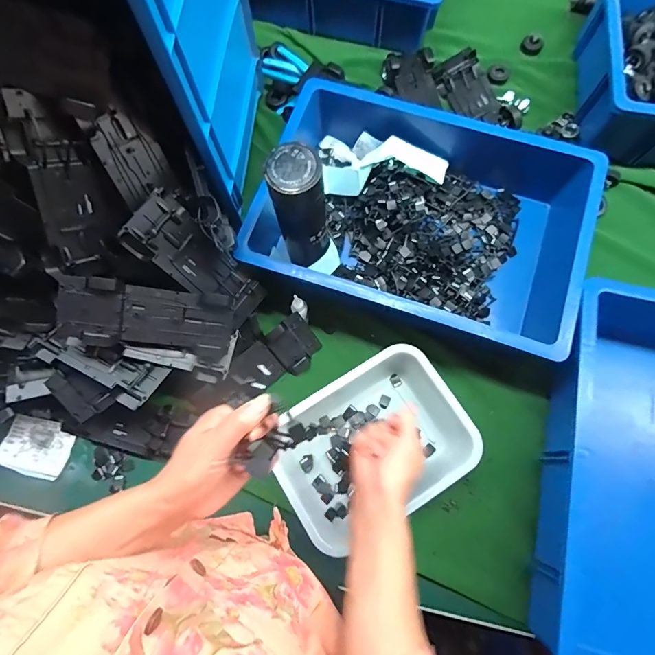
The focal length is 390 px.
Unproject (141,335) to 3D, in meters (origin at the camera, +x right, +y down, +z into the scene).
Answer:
(-0.233, 0.010, 0.483)

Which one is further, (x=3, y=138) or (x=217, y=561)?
(x=3, y=138)

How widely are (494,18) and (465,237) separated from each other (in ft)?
1.543

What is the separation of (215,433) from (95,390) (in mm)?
307

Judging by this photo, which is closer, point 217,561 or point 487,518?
point 217,561

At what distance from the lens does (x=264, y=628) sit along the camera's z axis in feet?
0.866

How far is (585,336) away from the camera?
47.4 cm

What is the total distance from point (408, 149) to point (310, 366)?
0.370 m

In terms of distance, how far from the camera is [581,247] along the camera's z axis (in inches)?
19.88

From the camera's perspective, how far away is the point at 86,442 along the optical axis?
1.876 feet

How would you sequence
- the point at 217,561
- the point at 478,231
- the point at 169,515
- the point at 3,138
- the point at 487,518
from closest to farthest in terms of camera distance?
the point at 169,515 < the point at 217,561 < the point at 3,138 < the point at 487,518 < the point at 478,231

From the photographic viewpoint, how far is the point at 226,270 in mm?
510

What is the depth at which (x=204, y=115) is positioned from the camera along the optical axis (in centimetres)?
46.2

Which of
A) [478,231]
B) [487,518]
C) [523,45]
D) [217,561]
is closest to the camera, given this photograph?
[217,561]

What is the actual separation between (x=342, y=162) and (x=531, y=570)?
25.75 inches

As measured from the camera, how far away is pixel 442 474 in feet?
1.625

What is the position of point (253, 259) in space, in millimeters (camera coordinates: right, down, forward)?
(-100, -92, 521)

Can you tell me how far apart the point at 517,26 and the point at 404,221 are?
495mm

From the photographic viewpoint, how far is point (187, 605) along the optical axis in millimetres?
259

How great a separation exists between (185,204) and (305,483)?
1.331 ft

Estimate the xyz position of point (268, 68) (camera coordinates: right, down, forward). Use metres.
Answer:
(-0.105, -0.457, 0.680)

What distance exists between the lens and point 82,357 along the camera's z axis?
49.4 centimetres

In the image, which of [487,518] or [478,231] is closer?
[487,518]
